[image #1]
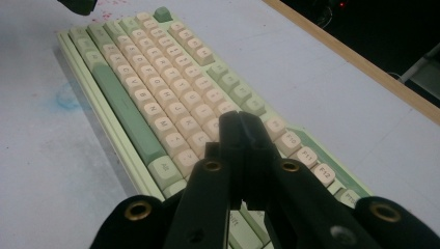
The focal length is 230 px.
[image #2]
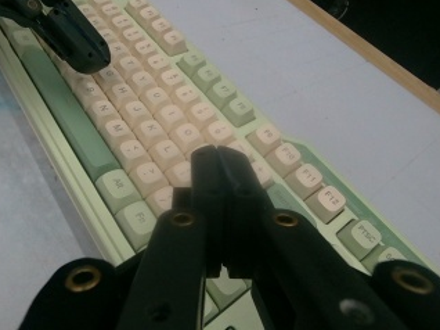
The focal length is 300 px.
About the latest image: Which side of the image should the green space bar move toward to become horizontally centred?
Right.
